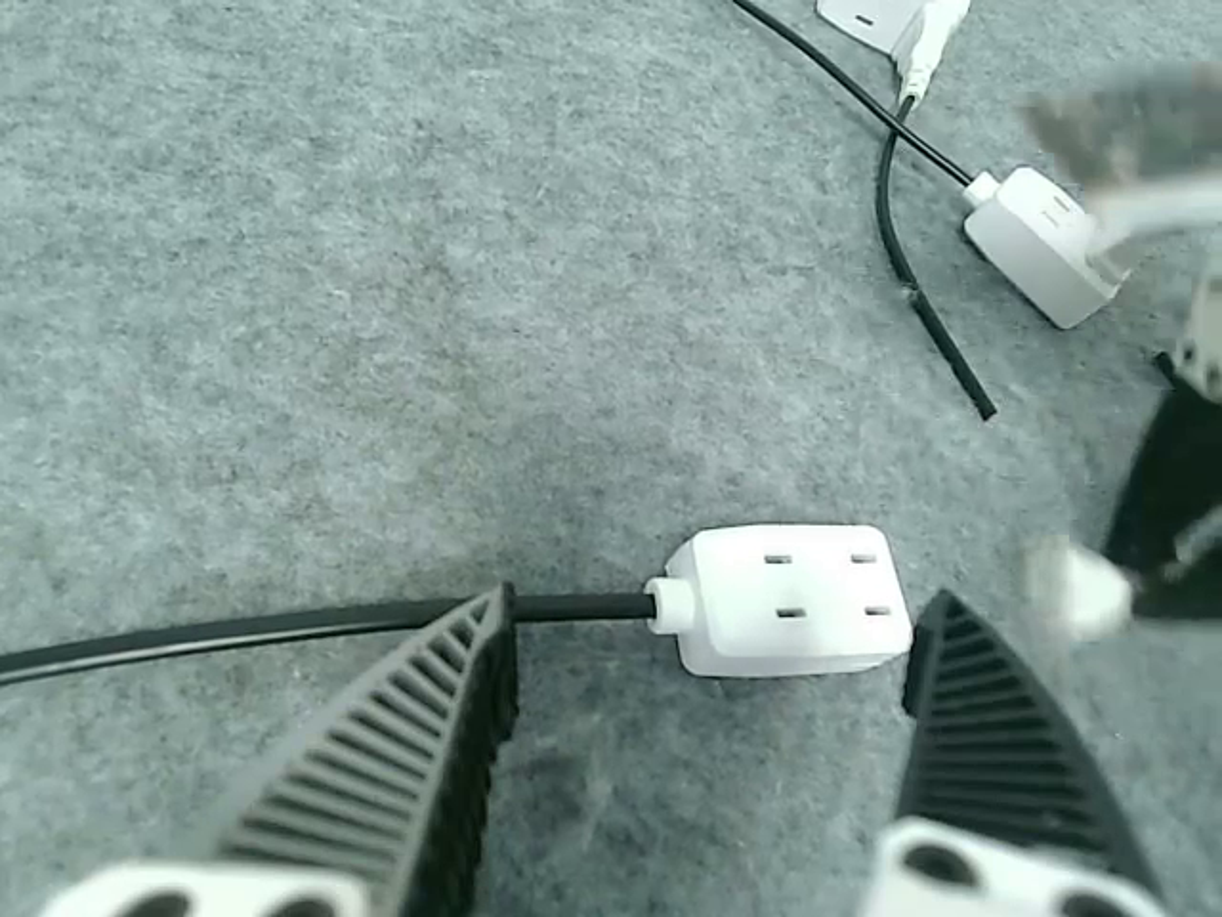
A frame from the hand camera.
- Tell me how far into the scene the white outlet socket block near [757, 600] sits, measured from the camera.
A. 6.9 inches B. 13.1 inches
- A.
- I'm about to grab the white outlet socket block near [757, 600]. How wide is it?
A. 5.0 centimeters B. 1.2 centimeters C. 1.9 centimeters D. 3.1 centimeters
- D.
